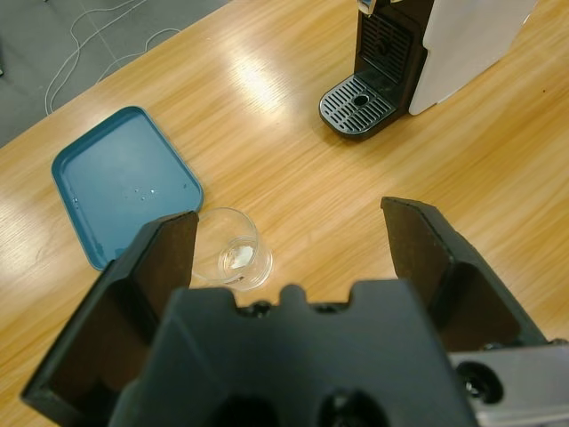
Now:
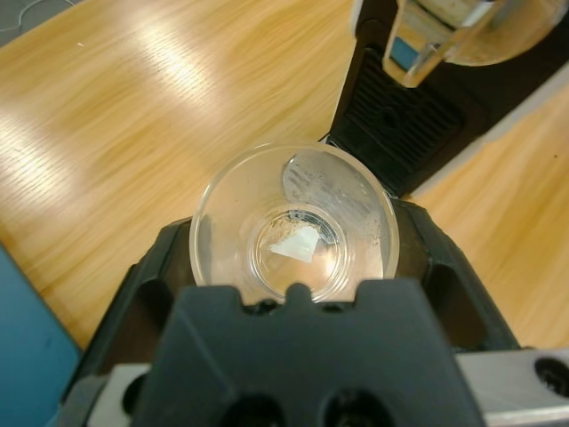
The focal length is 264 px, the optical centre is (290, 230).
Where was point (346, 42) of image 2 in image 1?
hidden
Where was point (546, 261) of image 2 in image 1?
[520, 161]
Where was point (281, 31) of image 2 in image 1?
[332, 21]
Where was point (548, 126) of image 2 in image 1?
[541, 71]
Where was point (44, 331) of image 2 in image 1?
[183, 180]
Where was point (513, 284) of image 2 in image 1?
[487, 173]
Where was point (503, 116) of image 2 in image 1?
[425, 27]
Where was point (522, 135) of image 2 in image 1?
[514, 77]
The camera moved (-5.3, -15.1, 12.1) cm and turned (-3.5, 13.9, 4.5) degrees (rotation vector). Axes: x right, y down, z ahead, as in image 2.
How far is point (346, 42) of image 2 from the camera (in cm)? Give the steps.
Same point in image 1: hidden, so can't triangulate
Estimated depth ≈ 29.8 cm
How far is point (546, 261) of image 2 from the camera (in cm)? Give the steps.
Same point in image 1: (520, 161)
Lens distortion: small
Corrected for the turn = (520, 161) rotated by (3.5, -13.9, -4.5) degrees = (423, 142)
Disparity in x = 423 − 546 = -123 px
Pixels from centre = 423 − 290 = 133 px
Depth = (focal length × move right − pixels from centre × move ahead) / disparity = (264 × (-5.3) − 133 × 12.1) / (-123) = (-1399.2 − 1609.3) / (-123) = -3008.5 / (-123) = 24.5 cm
